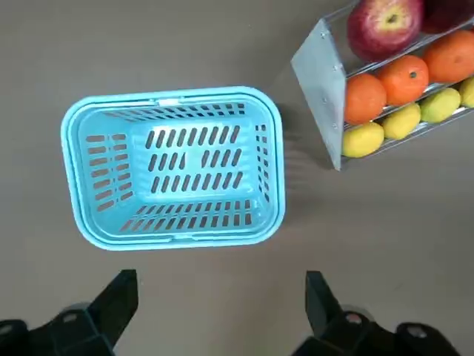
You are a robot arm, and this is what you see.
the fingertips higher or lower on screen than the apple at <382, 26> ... lower
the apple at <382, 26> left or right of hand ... right
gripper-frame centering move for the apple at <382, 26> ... 16 centimeters right, then 20 centimeters up
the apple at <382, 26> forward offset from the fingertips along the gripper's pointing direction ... 19 centimeters
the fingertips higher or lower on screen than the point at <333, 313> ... higher
